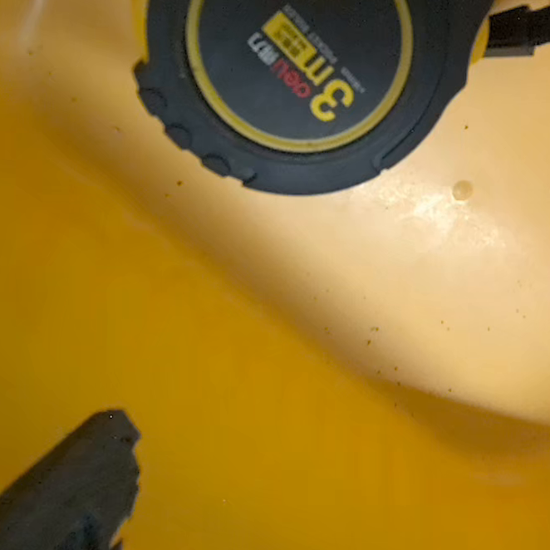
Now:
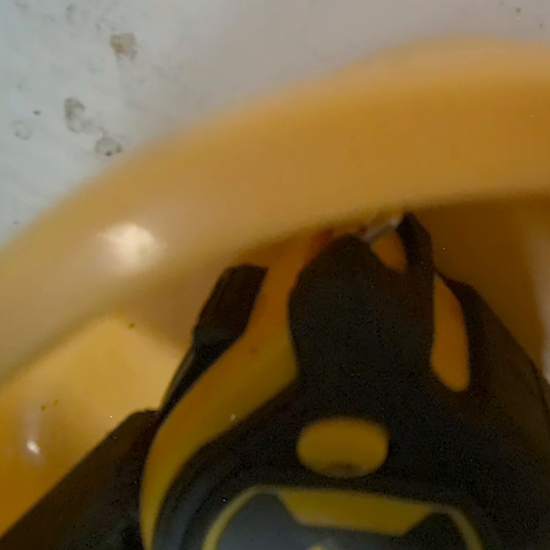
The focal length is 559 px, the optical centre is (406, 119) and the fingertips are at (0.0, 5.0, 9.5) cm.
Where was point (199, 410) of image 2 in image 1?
out of view
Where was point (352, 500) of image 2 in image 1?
out of view
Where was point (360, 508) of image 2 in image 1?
out of view
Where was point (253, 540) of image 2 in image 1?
[227, 9]
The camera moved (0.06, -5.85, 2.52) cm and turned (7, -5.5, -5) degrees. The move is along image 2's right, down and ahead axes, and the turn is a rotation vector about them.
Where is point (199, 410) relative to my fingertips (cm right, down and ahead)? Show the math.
Match in image 1: out of view, so can't triangulate
Depth ≈ 7.9 cm
Right of the camera ≈ -2.9 cm
Down from the camera ≈ 3.9 cm
From the fingertips = (right, down, depth) - fingertips = (-2.9, 3.9, 7.9) - (0.0, 5.0, 9.5) = (-2.9, -1.1, -1.6) cm
Between the fingers? maybe
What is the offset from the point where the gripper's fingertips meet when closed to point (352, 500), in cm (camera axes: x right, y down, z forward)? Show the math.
Match in image 1: out of view, so can't triangulate
Depth ≈ 7.8 cm
Right of the camera ≈ -0.8 cm
Down from the camera ≈ 5.0 cm
From the fingertips = (right, down, depth) - fingertips = (-0.8, 5.0, 7.8) - (0.0, 5.0, 9.5) = (-0.8, 0.0, -1.7) cm
Between the fingers? yes
